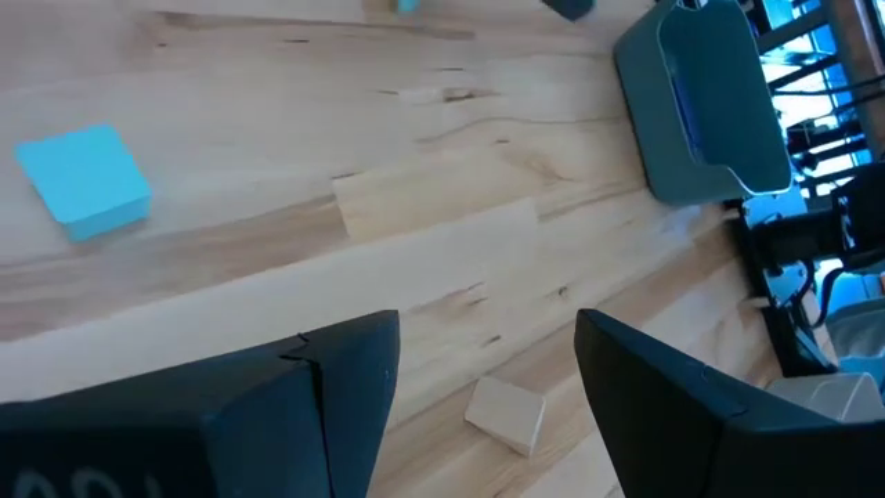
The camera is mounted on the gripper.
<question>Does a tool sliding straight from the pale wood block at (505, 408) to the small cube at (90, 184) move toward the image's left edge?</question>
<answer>Yes</answer>
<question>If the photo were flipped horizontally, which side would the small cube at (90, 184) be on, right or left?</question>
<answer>Right</answer>
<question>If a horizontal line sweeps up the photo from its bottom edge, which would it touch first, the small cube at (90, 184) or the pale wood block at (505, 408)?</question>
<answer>The pale wood block</answer>
